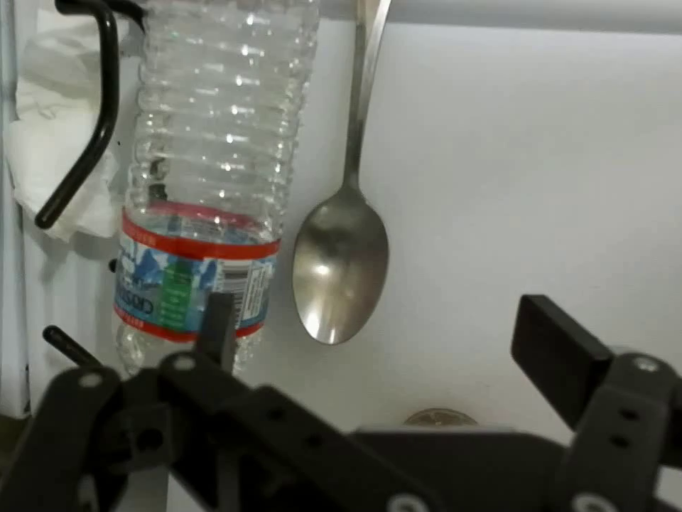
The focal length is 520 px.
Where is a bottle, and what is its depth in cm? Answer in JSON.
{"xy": [225, 135], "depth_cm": 19.2}
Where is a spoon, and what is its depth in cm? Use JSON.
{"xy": [342, 271], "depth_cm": 22.1}
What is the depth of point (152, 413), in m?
0.112
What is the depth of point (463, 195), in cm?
21.8
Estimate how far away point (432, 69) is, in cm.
21.3
